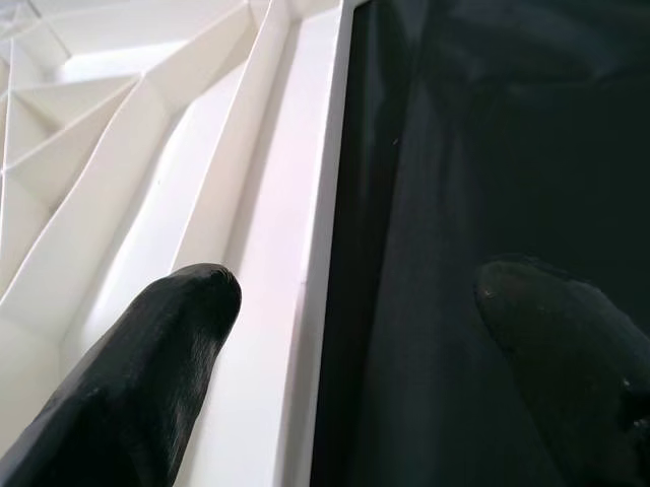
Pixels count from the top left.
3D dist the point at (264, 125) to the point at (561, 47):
17.6 cm
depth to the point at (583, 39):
23.3 cm
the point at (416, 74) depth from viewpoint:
24.5 cm
